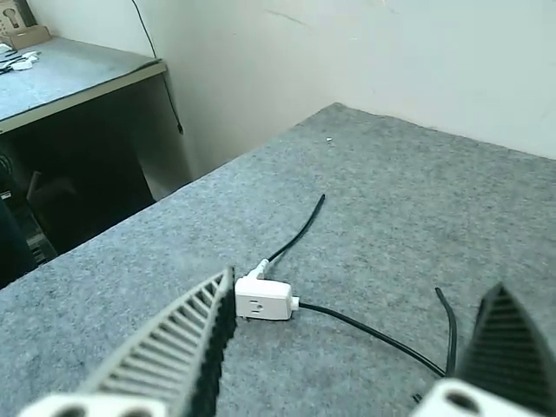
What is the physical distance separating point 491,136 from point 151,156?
1.24 m

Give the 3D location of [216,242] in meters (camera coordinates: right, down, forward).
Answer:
(-0.065, 0.037, 0.432)

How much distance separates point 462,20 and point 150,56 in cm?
84.3

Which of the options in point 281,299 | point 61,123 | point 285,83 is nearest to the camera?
point 281,299

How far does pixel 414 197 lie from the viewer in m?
0.44

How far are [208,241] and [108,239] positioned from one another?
12.8cm

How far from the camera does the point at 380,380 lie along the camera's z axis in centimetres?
28.3

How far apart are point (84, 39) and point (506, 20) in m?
1.34

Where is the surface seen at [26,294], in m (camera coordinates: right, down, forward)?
(-0.264, 0.090, 0.417)

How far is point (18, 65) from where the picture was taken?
1.24 meters

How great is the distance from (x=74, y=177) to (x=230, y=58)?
2.421 ft

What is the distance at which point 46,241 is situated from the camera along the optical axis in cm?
146.4

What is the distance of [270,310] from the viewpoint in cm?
32.5

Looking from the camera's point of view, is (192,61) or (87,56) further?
(87,56)

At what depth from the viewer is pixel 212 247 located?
42.7cm

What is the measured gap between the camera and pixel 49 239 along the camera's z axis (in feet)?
4.69

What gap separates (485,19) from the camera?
1.469ft

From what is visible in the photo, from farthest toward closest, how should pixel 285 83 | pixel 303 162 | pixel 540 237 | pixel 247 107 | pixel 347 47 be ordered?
1. pixel 247 107
2. pixel 285 83
3. pixel 347 47
4. pixel 303 162
5. pixel 540 237

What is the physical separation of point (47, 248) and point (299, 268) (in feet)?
4.52

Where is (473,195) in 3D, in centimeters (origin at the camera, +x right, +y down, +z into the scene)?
(21.4, -1.5, 42.7)

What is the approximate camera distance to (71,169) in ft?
4.09

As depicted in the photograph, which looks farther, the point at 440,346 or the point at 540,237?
the point at 540,237

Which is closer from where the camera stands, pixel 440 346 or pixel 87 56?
pixel 440 346
